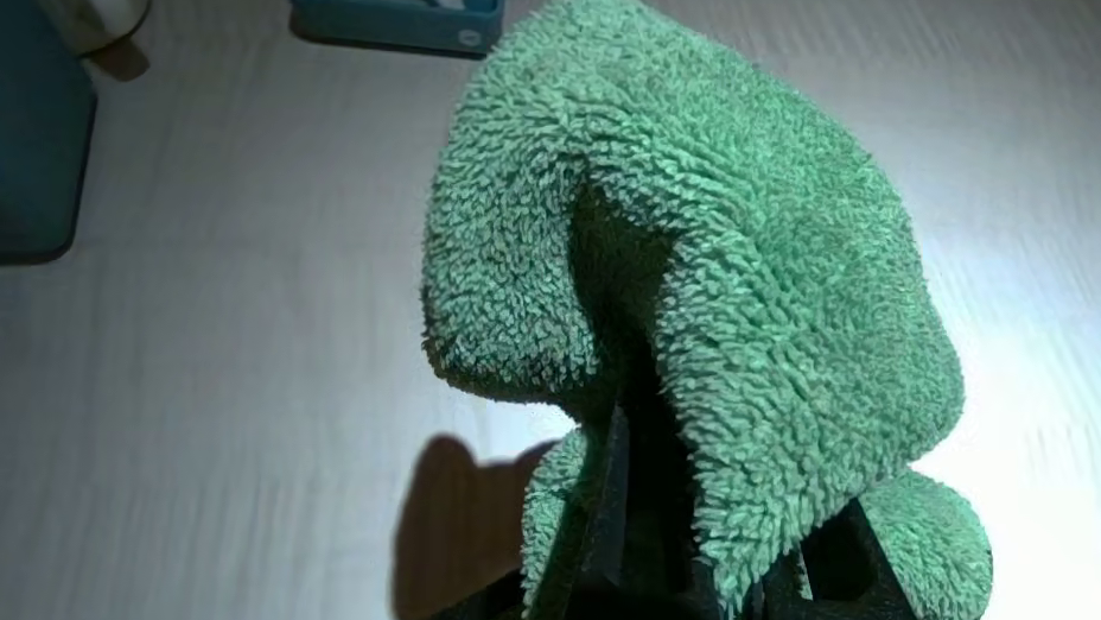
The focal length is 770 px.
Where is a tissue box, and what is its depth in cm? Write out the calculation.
Position in the image: (403, 23)
Edges: (293, 5), (503, 5)
Span in pixels = 503 - 293 = 210 px
True span ≈ 11.8 cm
Distance = focal length × true span / span in pixels = 770 × 11.8 / 210 = 43.3 cm
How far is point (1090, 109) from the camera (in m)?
0.523
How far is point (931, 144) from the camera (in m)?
0.490
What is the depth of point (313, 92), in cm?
43.4
